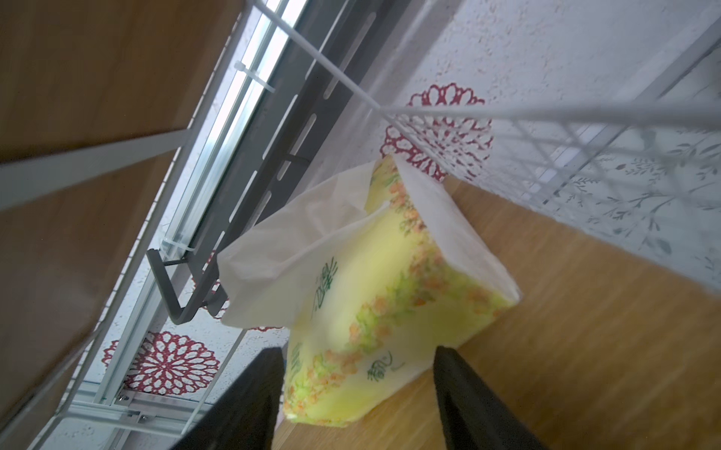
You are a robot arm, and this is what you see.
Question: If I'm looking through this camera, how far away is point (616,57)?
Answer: 0.335 m

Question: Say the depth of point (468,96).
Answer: 0.341 m

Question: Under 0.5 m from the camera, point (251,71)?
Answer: yep

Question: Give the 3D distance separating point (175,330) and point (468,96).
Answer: 0.624 m

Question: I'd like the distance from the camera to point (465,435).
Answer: 0.079 m

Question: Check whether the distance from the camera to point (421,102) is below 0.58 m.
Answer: yep

